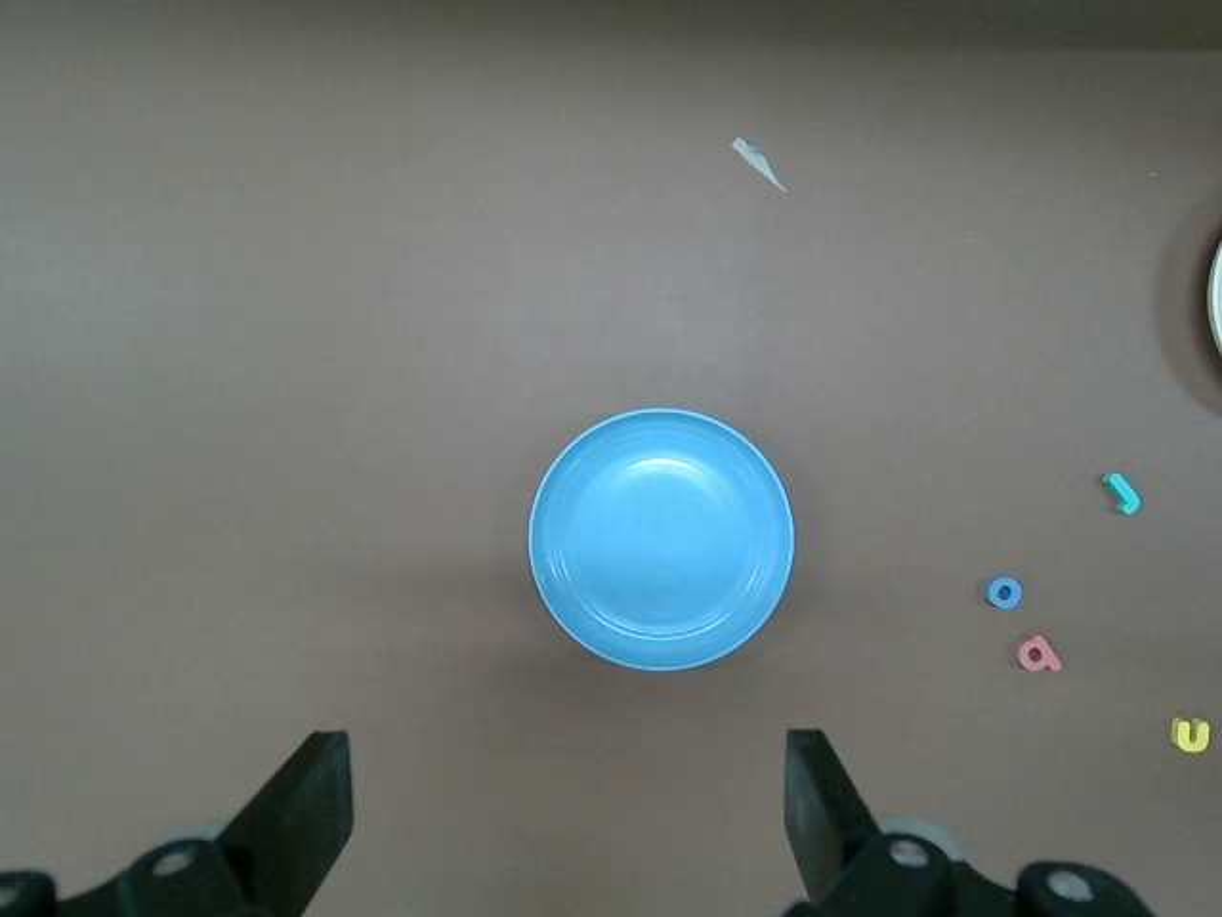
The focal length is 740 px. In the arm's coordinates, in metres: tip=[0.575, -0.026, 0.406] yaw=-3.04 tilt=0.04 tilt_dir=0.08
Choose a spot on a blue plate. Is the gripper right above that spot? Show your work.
Blue plate: pixel (659, 516)
Spot straight below the gripper: (628, 502)
Offset right in the image ~ 0.024 m
Offset up in the image ~ -0.011 m
Image right, in the arm's axes = (cos(yaw), sin(yaw)) = (cos(-3.04), sin(-3.04)) = (-0.995, -0.101)
Image up, in the arm's axes = (-sin(yaw), cos(yaw)) = (0.101, -0.995)
Move = offset right * image right + offset up * image up = 0.024 * (-0.995, -0.101) + (-0.011) * (0.101, -0.995) = (-0.025, 0.009) m
Target = tip + move = (0.575, -0.026) + (-0.025, 0.009) = (0.550, -0.017) m
Length of the move = sqrt((-0.025)**2 + 0.009**2) = 0.027 m
Lined up (within 0.02 m)? 0.027 >= 0.02, so no
